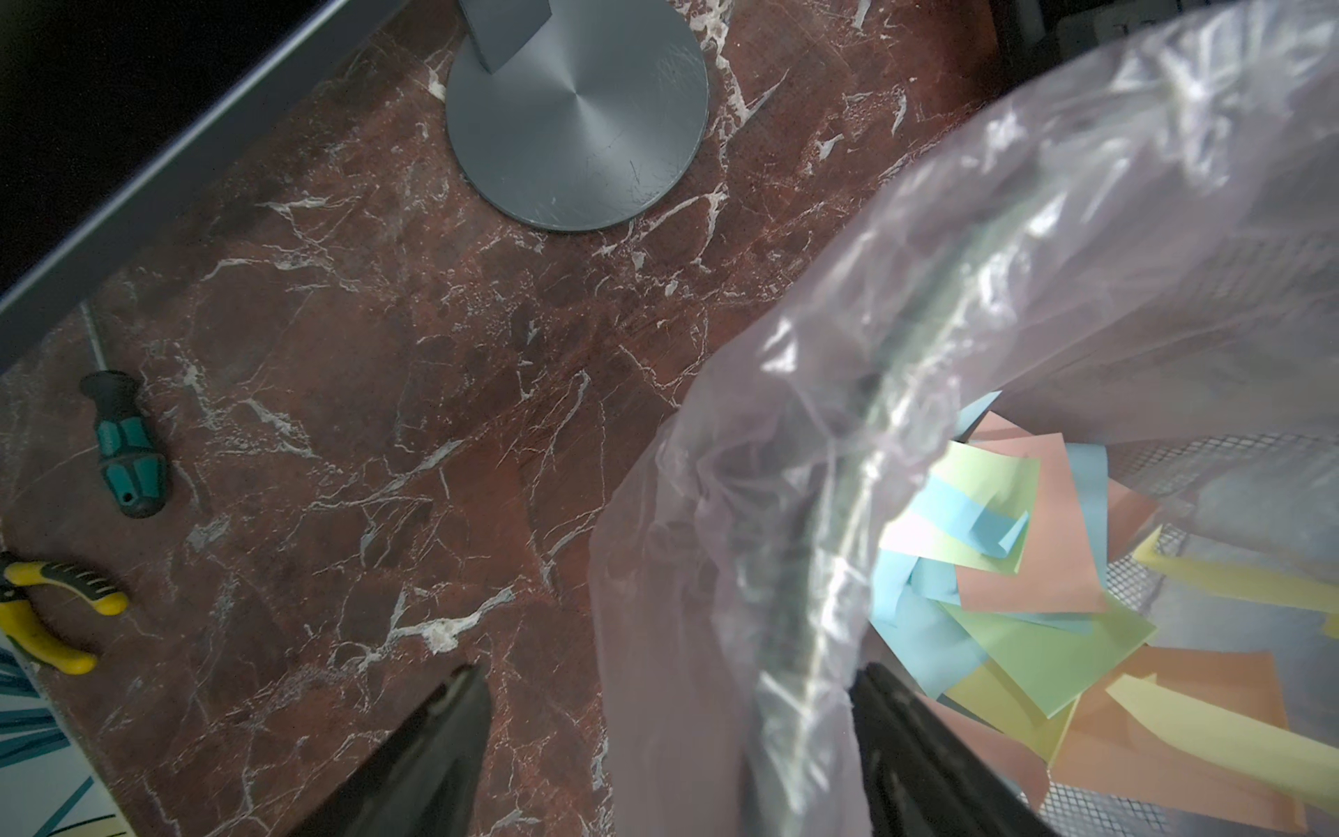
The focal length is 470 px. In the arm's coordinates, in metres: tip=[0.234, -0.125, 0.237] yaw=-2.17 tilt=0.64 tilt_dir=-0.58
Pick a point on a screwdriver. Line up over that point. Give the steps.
Screwdriver: pixel (126, 449)
Where the gripper would land: (673, 554)
Error right in the image ≈ -0.365 m
Error up in the image ≈ 0.065 m
Image right, in the arm's axes = (cos(yaw), sin(yaw)) = (cos(-2.17), sin(-2.17)) = (-0.564, -0.826)
Image up, in the arm's axes = (-sin(yaw), cos(yaw)) = (0.826, -0.564)
Move = error right × image right + error up × image up = -0.365 × (-0.564, -0.826) + 0.065 × (0.826, -0.564) = (0.260, 0.265) m
Target = tip + move = (0.234, -0.125) + (0.260, 0.265) = (0.494, 0.140) m
Distance to move = √(0.260² + 0.265²) = 0.371 m
Already lined up (within 0.02 m)? 0.371 ≥ 0.02, so no
